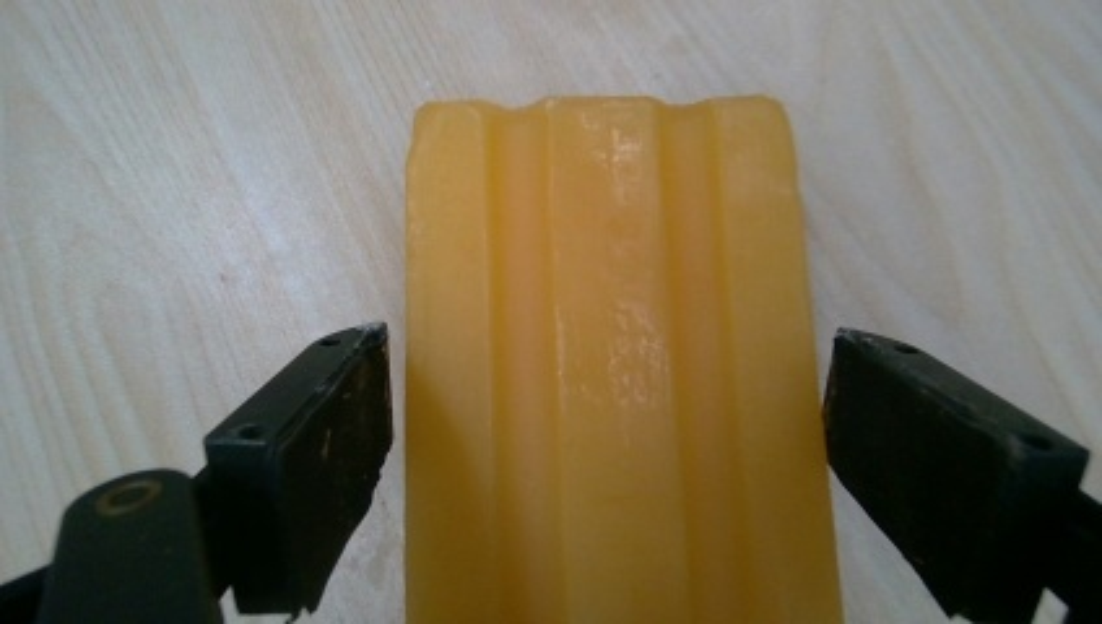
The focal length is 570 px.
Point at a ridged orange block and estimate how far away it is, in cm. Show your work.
Position in the image: (612, 365)
Edge pixels: (406, 360), (814, 360)
Size in the image = 814 − 406 = 408 px
Actual size ≈ 6.1 cm
Depth = focal length × actual size ÷ size in the image = 570 × 6.1 ÷ 408 = 8.5 cm
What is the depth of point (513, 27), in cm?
13.8
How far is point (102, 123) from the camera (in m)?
0.132
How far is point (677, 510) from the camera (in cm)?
9.7
